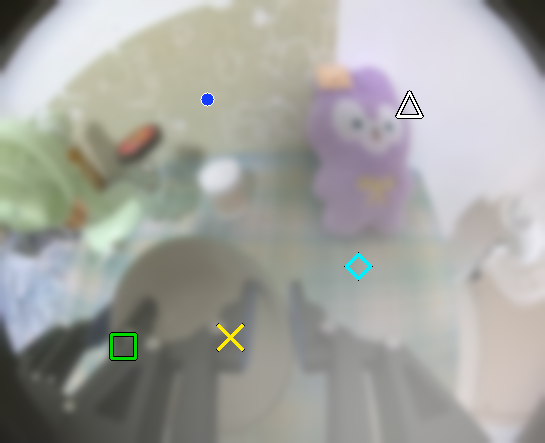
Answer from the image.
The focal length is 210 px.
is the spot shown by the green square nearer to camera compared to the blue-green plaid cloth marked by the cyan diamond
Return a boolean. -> True
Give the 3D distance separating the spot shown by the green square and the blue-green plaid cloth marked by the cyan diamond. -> 0.250 m
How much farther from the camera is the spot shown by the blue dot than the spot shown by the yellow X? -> 0.190 m
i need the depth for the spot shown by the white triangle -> 0.224 m
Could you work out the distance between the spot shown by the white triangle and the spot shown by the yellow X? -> 0.364 m
